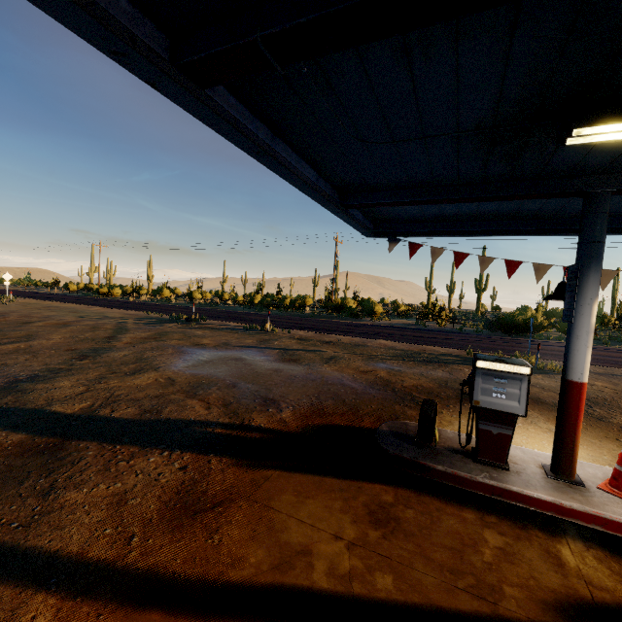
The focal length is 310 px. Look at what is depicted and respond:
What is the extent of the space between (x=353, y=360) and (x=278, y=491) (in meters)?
7.79

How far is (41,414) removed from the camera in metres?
5.56

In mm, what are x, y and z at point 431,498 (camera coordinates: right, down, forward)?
(1554, 2403, 3994)

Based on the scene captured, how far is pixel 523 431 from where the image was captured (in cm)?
617

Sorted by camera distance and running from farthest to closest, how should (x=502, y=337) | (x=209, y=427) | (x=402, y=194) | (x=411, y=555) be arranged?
(x=502, y=337) → (x=209, y=427) → (x=402, y=194) → (x=411, y=555)

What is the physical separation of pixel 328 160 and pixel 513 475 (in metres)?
5.01

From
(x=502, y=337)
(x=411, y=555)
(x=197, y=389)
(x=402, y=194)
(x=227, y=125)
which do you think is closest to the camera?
(x=227, y=125)

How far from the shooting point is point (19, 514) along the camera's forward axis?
3.25 m

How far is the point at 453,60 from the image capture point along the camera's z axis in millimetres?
2303

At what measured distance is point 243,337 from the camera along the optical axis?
15.2 meters

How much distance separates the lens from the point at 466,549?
10.5ft

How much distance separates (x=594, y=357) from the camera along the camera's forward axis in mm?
14219

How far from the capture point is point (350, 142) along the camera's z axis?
12.0 ft

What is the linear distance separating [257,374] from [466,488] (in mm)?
6086

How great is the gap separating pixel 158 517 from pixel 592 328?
5797mm

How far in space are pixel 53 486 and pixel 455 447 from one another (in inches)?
218

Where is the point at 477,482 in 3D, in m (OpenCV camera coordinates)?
(2.23, 2.30, 4.17)

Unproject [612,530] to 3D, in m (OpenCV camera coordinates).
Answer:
(3.48, 2.52, 3.58)

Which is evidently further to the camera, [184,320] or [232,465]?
[184,320]

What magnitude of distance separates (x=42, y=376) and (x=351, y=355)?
9497 mm

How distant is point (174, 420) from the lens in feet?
18.7

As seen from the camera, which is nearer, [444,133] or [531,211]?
[444,133]

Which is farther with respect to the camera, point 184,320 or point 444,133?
point 184,320
